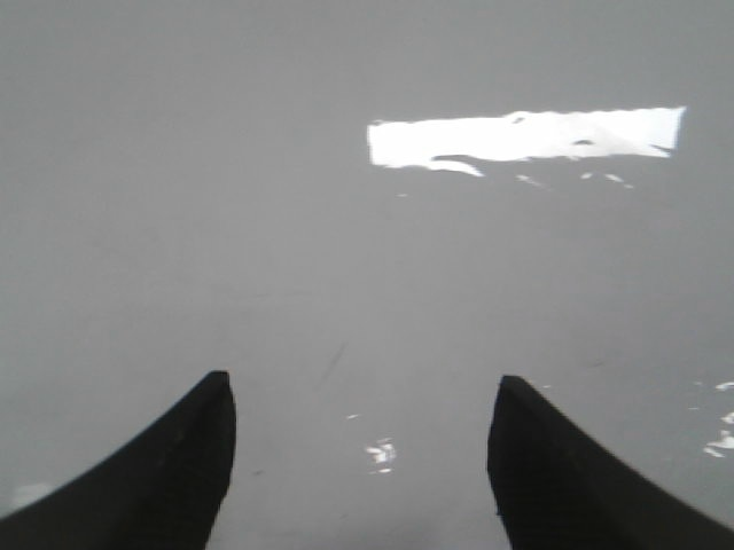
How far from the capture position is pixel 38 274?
0.566 ft

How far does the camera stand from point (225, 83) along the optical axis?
0.19m

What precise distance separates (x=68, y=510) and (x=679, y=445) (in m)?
0.17

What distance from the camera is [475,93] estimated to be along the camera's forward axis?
0.20m

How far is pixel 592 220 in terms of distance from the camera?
0.19m

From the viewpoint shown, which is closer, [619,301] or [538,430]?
[538,430]

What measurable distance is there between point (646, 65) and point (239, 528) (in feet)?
0.67

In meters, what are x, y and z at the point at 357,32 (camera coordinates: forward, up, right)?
(0.196, 0.076, -0.004)

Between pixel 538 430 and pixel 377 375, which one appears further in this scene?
pixel 377 375

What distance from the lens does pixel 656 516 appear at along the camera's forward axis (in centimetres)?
7.0

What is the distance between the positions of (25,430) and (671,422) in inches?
7.58

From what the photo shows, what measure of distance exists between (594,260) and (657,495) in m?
0.12

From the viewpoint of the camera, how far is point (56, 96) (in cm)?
18.4

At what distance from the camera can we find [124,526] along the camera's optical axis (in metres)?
0.06

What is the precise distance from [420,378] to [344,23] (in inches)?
4.82

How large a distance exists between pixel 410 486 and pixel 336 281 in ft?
0.21

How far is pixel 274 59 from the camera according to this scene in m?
0.19

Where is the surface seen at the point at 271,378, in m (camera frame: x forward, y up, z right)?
(0.171, -0.038, -0.029)

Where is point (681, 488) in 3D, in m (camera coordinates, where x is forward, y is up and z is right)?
(0.174, -0.072, 0.096)

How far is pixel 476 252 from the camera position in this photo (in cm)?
18.3

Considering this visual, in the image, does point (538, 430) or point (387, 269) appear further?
point (387, 269)
